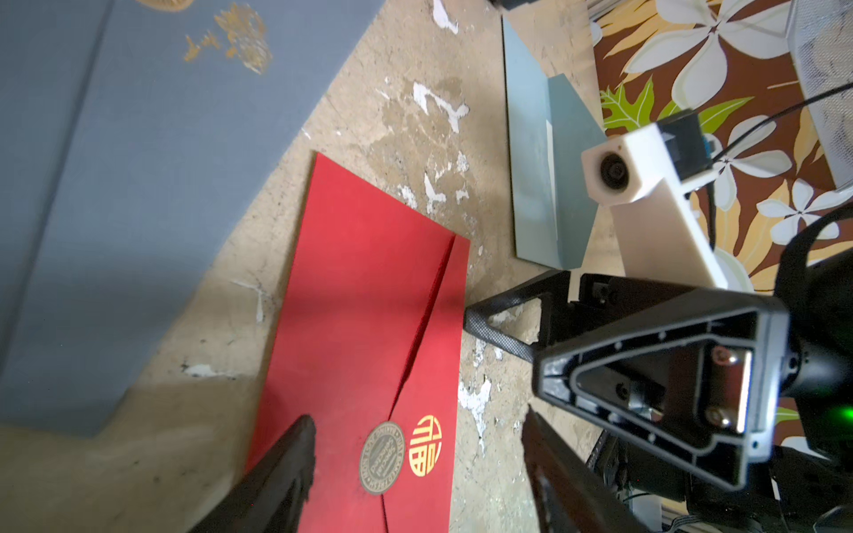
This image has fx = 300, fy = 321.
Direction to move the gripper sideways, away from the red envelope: right.
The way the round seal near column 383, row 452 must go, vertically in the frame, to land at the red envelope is up.
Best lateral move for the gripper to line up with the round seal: left.
